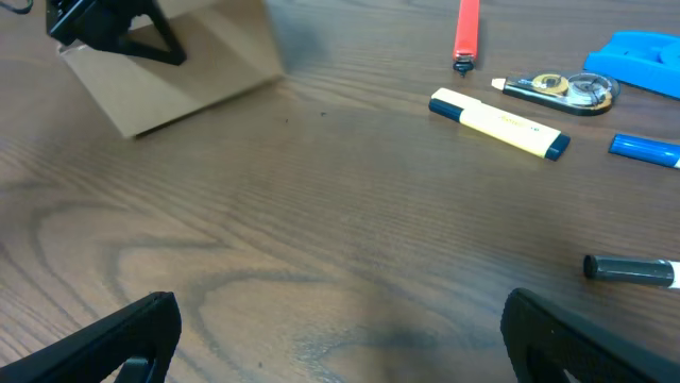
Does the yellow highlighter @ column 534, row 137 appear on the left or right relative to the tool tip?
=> right
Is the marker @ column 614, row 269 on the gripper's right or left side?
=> right
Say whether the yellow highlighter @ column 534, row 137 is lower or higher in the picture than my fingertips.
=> higher
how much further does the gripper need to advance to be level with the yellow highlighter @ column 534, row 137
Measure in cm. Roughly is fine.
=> roughly 19 cm
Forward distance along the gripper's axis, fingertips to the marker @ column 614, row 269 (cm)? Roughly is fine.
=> roughly 9 cm
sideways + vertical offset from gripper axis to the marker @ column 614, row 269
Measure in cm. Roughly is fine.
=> 16 cm right, 5 cm down
